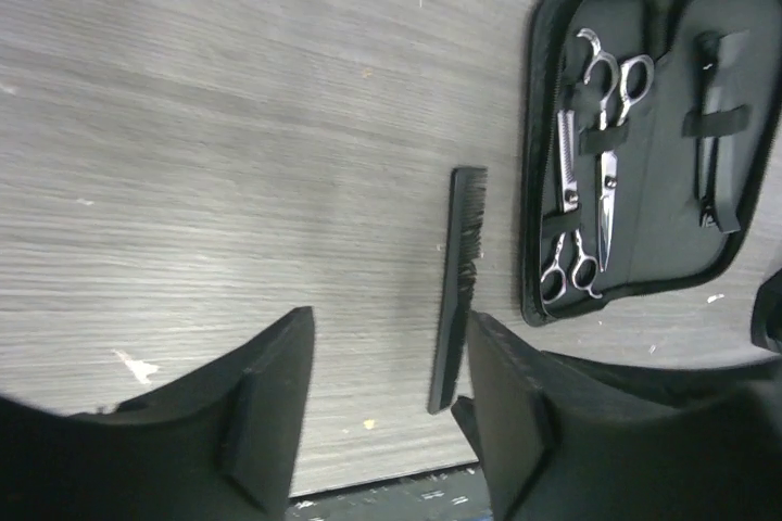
Question: How much approach distance remains between the fingertips and the case located at <690, 143> (m)? Answer in JSON.
Answer: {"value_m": 0.194}

Question: Relative to the hand, does the scissors located at <619, 71> fall on the left or right? Answer in JSON.
Answer: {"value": "right"}

Question: How far is the scissors located at <619, 71> beyond where the jaws currently end, along the gripper axis (m)? Answer in JSON.
Answer: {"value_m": 0.191}

